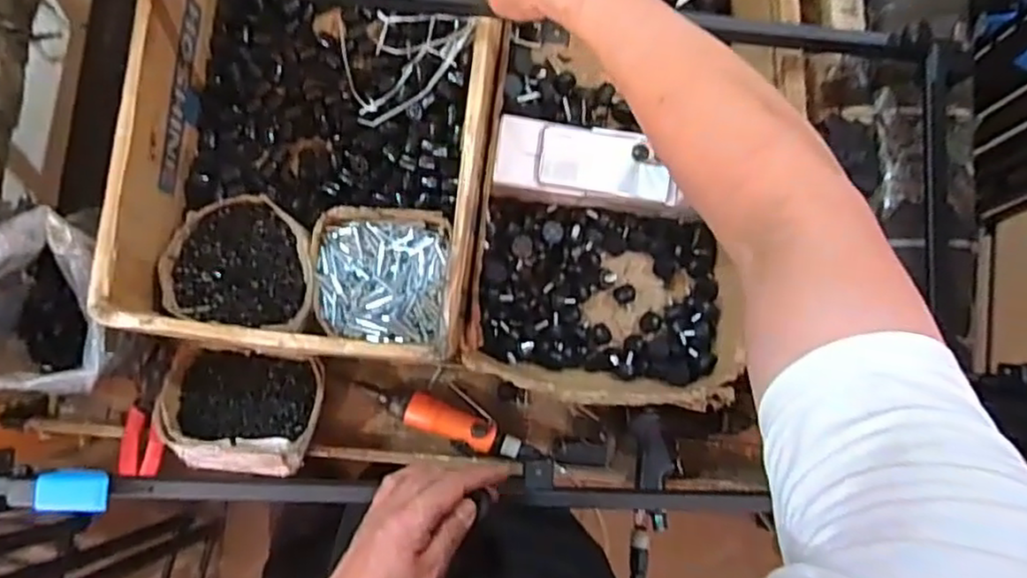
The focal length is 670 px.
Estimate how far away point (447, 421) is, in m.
0.83
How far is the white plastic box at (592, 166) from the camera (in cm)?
80.2
